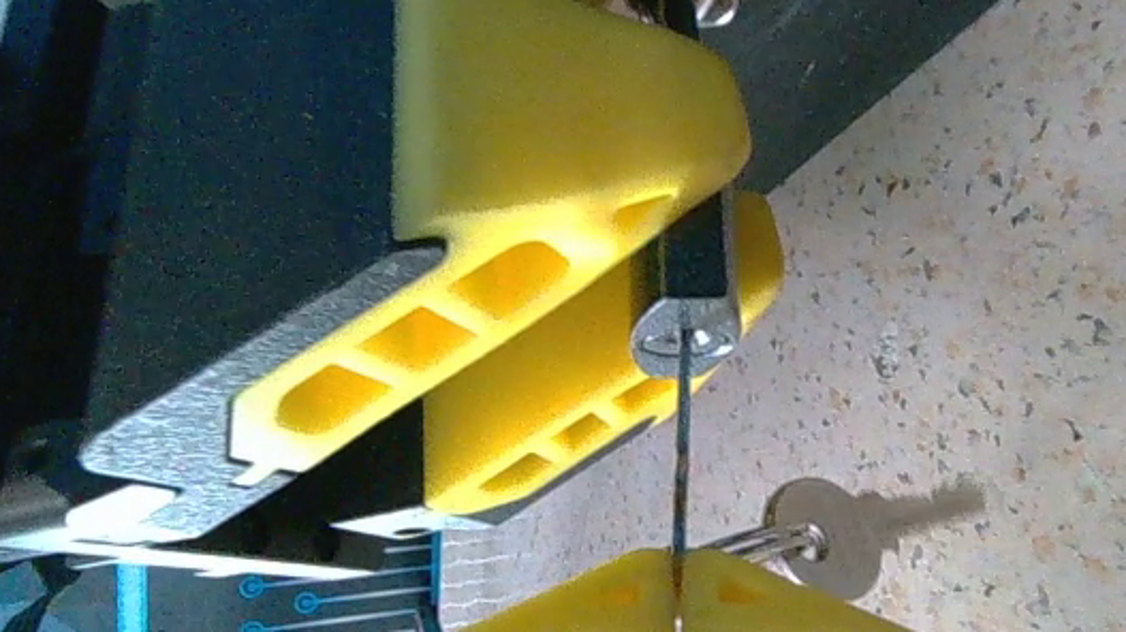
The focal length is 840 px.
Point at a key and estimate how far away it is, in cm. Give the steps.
Location: (862, 528)
Endpoints: (871, 589), (874, 495)
Span in the image = √((874 - 871)² + (589 - 495)²) = 94 px
Actual span ≈ 1.8 cm
Depth = focal length × actual span / span in the image = 840 × 1.8 / 94 = 16.1 cm
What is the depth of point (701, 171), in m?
0.087
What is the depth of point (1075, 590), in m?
0.121
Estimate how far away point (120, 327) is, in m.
0.074
